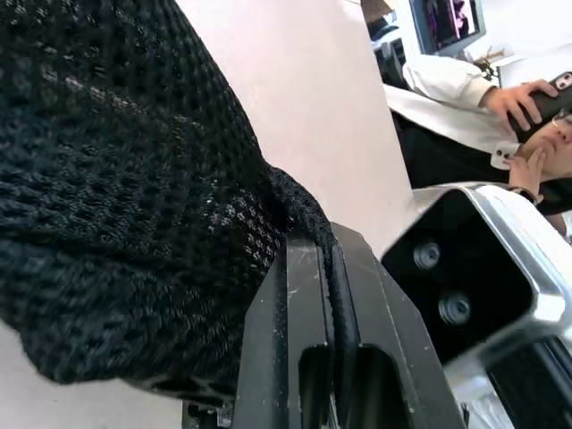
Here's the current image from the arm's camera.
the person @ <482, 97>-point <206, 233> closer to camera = Point <206, 233>.
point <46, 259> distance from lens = 65 millimetres.
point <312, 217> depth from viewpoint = 80 millimetres.
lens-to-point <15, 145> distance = 68 millimetres.
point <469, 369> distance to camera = 102 millimetres.
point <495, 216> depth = 99 millimetres.
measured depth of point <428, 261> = 112 millimetres.
